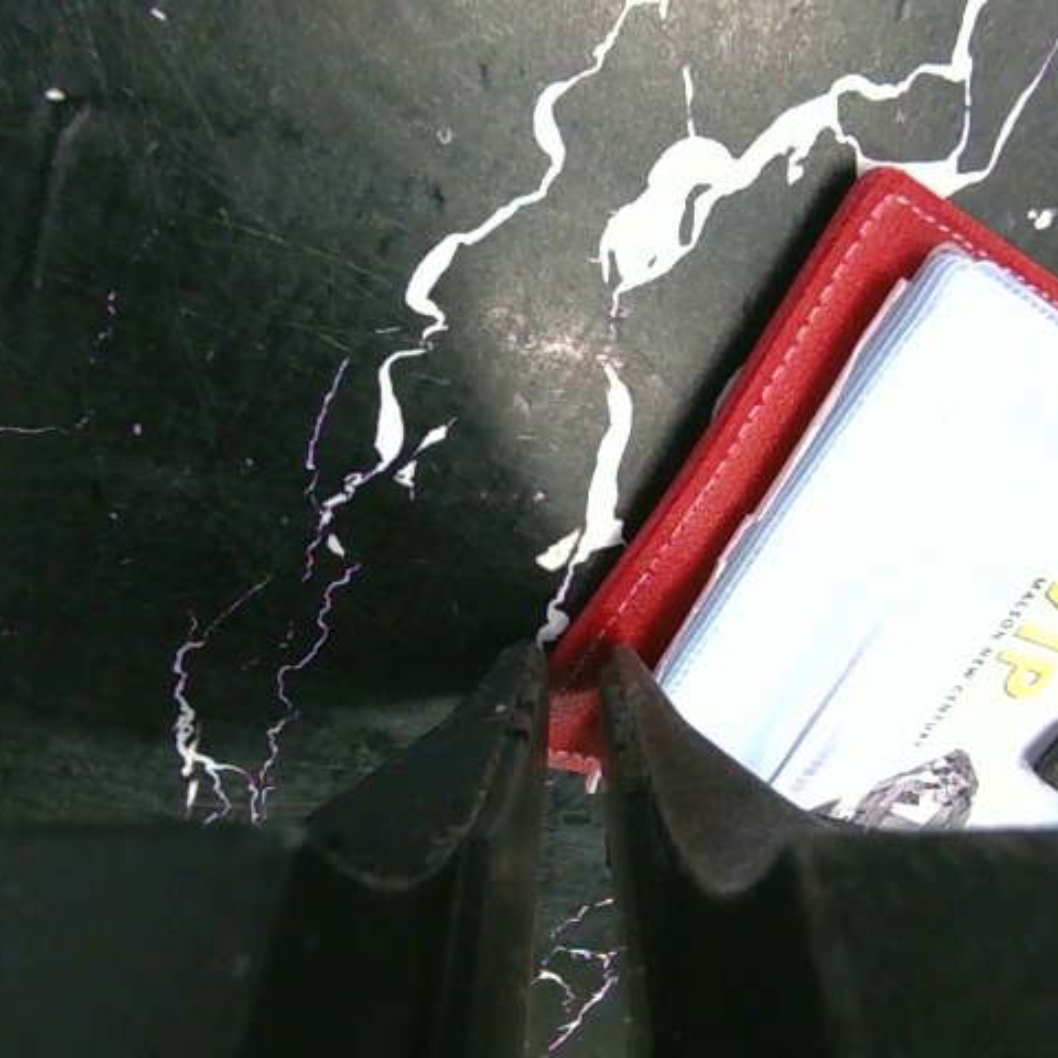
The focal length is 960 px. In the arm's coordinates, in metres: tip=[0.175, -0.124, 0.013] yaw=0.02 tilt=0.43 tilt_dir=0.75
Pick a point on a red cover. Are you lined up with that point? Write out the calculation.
Red cover: at (895, 221)
Going straight down, the gripper lands at: (569, 651)
Offset right in the image ~ 0.044 m
Offset up in the image ~ 0.064 m
Image right, in the arm's axes = (cos(yaw), sin(yaw)) = (cos(0.02), sin(0.02)) = (1.000, 0.020)
Image up, in the arm's axes = (-sin(yaw), cos(yaw)) = (-0.020, 1.000)
Move = offset right * image right + offset up * image up = 0.044 * (1.000, 0.020) + 0.064 * (-0.020, 1.000) = (0.043, 0.065) m
Goal = tip + move = (0.175, -0.124) + (0.043, 0.065) = (0.218, -0.059) m
Length of the move = sqrt(0.043**2 + 0.065**2) = 0.078 m
Lined up (within 0.02 m)? 0.078 >= 0.02, so no
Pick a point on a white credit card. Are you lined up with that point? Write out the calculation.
White credit card: at (935, 726)
Going straight down, the gripper lands at: (569, 651)
Offset right in the image ~ 0.064 m
Offset up in the image ~ -0.023 m
Image right, in the arm's axes = (cos(yaw), sin(yaw)) = (cos(0.02), sin(0.02)) = (1.000, 0.020)
Image up, in the arm's axes = (-sin(yaw), cos(yaw)) = (-0.020, 1.000)
Move = offset right * image right + offset up * image up = 0.064 * (1.000, 0.020) + (-0.023) * (-0.020, 1.000) = (0.064, -0.022) m
Goal = tip + move = (0.175, -0.124) + (0.064, -0.022) = (0.239, -0.146) m
Length of the move = sqrt(0.064**2 + (-0.022)**2) = 0.068 m
Lined up (within 0.02 m)? 0.068 >= 0.02, so no
